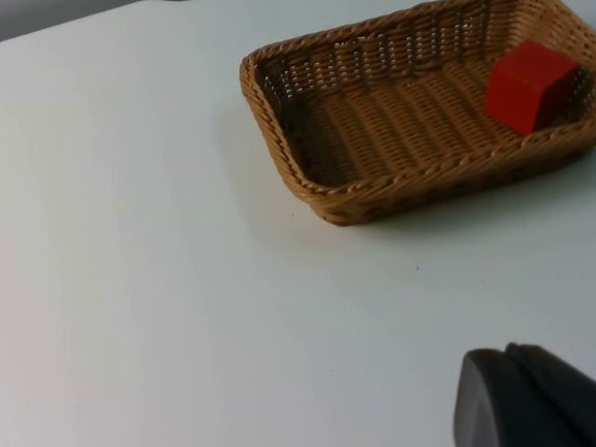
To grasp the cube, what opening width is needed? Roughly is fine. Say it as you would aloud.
seventy-four millimetres

